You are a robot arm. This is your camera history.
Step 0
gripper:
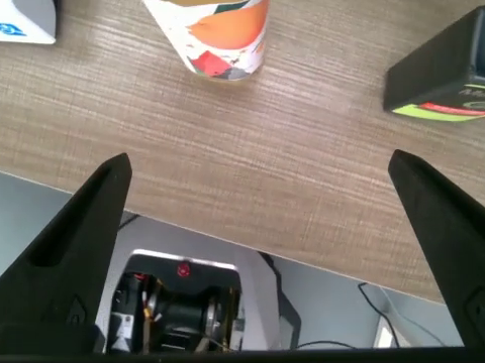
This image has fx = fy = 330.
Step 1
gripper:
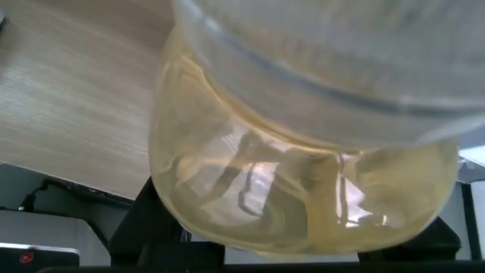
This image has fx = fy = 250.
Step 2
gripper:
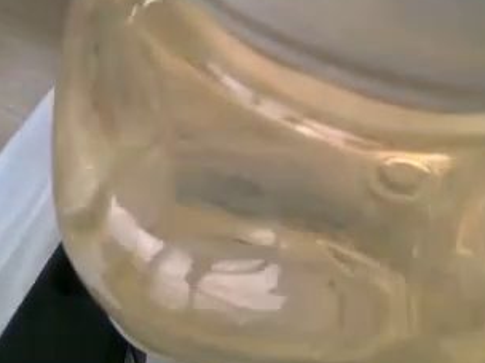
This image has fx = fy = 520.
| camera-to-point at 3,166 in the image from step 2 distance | 29cm |
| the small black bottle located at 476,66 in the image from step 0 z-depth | 16cm |
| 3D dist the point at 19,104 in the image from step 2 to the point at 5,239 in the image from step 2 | 16cm |
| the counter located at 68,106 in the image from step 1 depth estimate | 40cm |
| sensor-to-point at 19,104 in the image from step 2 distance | 42cm |
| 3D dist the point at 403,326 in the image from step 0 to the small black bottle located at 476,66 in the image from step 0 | 104cm |
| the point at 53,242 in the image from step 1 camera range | 69cm |
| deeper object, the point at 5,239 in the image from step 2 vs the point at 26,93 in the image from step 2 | The point at 26,93 in the image from step 2 |
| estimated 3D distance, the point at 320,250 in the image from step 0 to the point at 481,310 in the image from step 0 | 17cm |
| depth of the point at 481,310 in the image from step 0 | 8cm |
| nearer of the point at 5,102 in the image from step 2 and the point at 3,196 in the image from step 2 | The point at 3,196 in the image from step 2 |
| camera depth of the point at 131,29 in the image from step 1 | 48cm |
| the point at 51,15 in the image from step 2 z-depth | 45cm |
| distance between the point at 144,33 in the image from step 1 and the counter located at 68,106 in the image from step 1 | 20cm |
